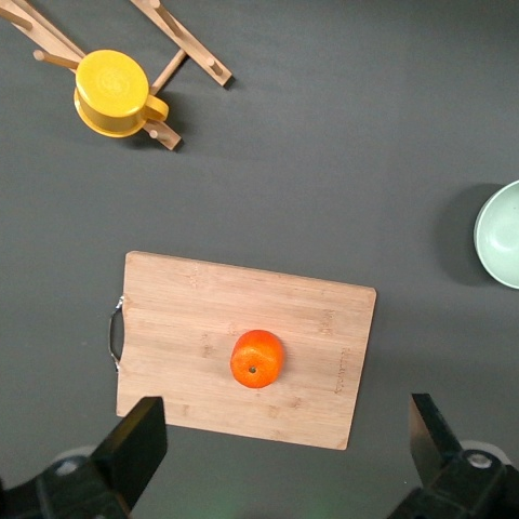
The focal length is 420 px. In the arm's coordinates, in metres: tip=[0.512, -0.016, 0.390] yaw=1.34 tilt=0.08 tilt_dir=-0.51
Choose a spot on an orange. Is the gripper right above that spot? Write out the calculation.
Orange: pixel (258, 356)
Going straight down, the gripper lands at: (315, 261)
Offset right in the image ≈ -0.068 m
Offset up in the image ≈ -0.106 m
Image right, in the arm's axes = (cos(yaw), sin(yaw)) = (cos(1.34), sin(1.34)) = (0.229, 0.973)
Image up, in the arm's axes = (-sin(yaw), cos(yaw)) = (-0.973, 0.229)
Move = offset right × image right + offset up × image up = -0.068 × (0.229, 0.973) + (-0.106) × (-0.973, 0.229) = (0.088, -0.090) m
New position = tip + move = (0.512, -0.016) + (0.088, -0.090) = (0.600, -0.106) m
Length of the move = √(0.088² + (-0.090)²) = 0.126 m
Lined up (within 0.02 m)? 0.126 ≥ 0.02, so no
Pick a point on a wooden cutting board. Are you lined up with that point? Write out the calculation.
Wooden cutting board: pixel (188, 308)
Going straight down, the gripper lands at: (315, 261)
Offset right in the image ≈ -0.170 m
Offset up in the image ≈ -0.060 m
Image right, in the arm's axes = (cos(yaw), sin(yaw)) = (cos(1.34), sin(1.34)) = (0.229, 0.973)
Image up, in the arm's axes = (-sin(yaw), cos(yaw)) = (-0.973, 0.229)
Move = offset right × image right + offset up × image up = -0.170 × (0.229, 0.973) + (-0.060) × (-0.973, 0.229) = (0.019, -0.179) m
New position = tip + move = (0.512, -0.016) + (0.019, -0.179) = (0.531, -0.195) m
Length of the move = √(0.019² + (-0.179)²) = 0.180 m
Lined up (within 0.02 m)? 0.180 ≥ 0.02, so no
